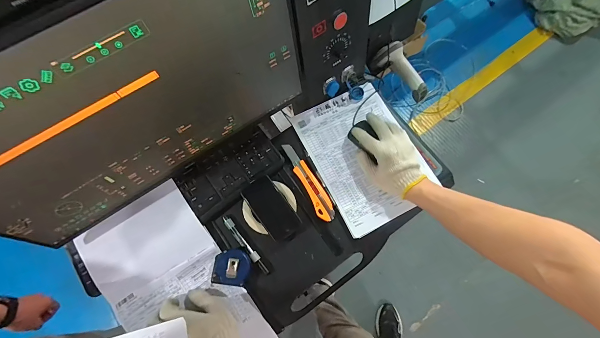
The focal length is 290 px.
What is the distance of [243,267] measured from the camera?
546mm

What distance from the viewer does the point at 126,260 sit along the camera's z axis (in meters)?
0.551

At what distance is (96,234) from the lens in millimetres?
554

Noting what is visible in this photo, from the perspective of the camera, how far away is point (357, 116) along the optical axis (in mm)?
663

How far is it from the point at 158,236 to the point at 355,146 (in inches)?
17.27

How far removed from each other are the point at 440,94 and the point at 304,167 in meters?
1.456

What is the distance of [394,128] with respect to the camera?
0.598 m

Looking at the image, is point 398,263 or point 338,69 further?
point 398,263

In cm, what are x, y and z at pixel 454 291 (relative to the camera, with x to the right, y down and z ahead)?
(69.2, 54.6, 130.4)

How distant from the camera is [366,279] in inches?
57.77

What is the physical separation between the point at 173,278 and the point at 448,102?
171.5 centimetres

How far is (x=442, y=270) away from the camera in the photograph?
133.5cm

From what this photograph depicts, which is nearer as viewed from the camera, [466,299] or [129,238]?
[129,238]

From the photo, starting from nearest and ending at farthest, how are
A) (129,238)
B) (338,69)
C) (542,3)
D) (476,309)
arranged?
(129,238), (338,69), (476,309), (542,3)

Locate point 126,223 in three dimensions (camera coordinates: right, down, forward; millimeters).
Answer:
(-335, 106, 565)

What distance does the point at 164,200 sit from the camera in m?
0.582

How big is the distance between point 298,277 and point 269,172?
215 mm

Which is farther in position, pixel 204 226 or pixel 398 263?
pixel 398 263

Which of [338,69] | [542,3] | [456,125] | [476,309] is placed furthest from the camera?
[542,3]

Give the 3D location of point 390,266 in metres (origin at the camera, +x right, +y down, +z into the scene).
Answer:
(0.448, 0.482, 1.441)

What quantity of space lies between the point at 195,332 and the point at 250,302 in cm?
10.3

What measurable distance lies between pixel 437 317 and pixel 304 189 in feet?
3.751

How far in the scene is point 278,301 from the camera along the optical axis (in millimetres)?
567
